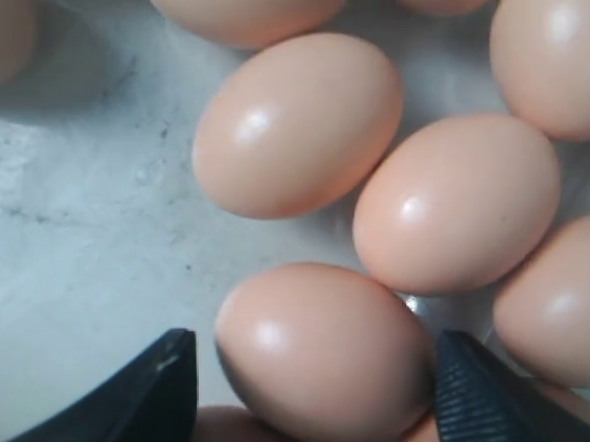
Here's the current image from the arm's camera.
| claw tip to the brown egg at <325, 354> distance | 1.0 centimeters |
